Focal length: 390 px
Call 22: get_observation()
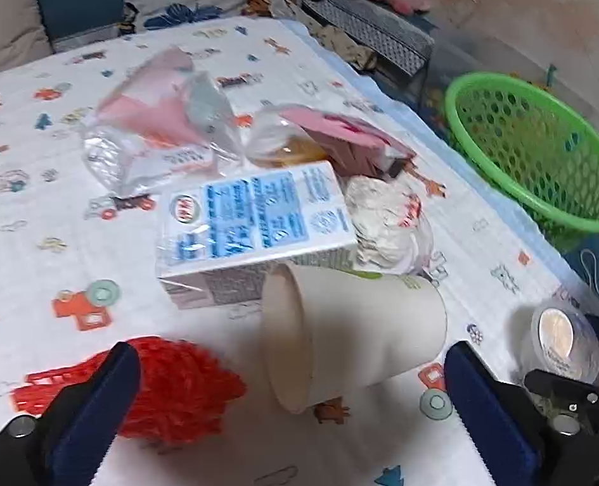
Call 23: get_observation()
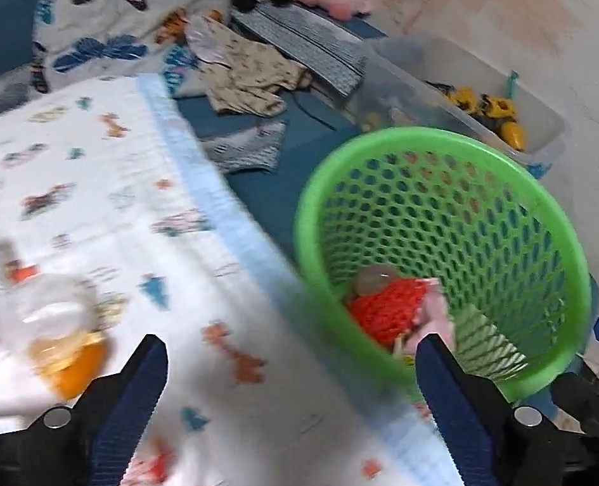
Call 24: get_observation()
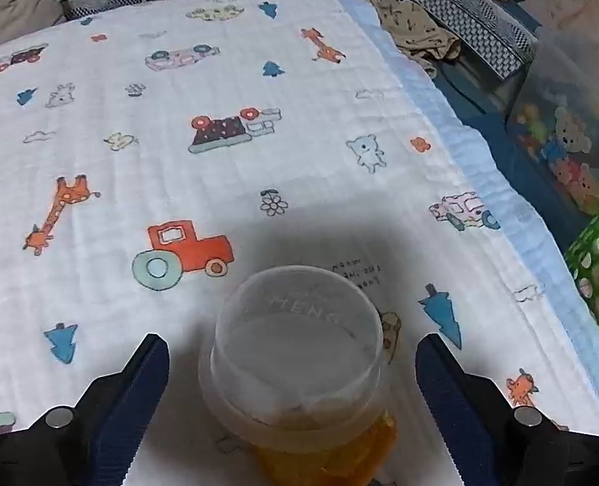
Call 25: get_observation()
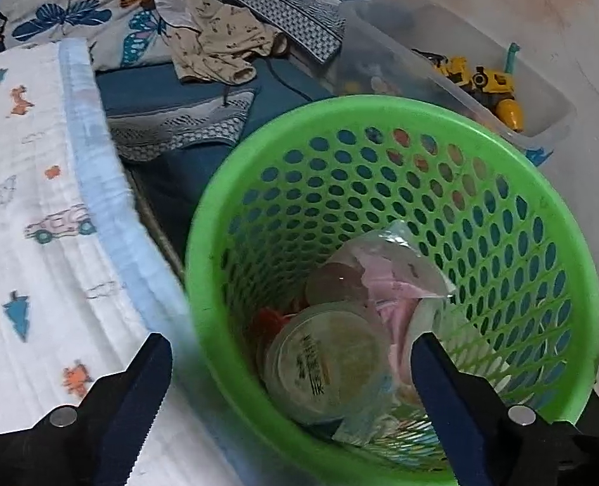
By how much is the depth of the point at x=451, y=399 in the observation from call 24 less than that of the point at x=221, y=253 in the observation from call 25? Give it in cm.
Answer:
12.1 centimetres
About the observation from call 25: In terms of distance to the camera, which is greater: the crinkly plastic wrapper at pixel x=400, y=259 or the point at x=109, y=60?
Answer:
the point at x=109, y=60
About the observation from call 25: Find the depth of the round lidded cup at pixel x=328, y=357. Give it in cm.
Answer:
about 19.9 centimetres
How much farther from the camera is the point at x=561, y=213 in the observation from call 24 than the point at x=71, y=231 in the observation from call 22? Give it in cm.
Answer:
38.9 centimetres
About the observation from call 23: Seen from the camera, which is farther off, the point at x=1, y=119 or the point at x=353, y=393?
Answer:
the point at x=1, y=119
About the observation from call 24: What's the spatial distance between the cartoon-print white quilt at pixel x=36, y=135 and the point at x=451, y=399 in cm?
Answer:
about 24.7 centimetres
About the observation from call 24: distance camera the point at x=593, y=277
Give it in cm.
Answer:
about 20.5 centimetres
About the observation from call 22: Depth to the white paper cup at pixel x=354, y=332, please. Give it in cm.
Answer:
about 16.3 centimetres
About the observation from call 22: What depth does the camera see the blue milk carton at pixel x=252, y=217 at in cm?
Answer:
about 21.1 centimetres
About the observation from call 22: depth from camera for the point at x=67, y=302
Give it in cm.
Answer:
about 21.0 centimetres
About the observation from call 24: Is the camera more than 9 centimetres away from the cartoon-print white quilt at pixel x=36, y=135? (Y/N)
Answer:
Y
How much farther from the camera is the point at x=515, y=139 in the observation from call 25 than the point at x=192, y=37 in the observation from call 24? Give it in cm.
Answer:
22.1 centimetres
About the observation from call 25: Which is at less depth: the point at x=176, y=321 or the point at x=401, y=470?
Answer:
the point at x=401, y=470
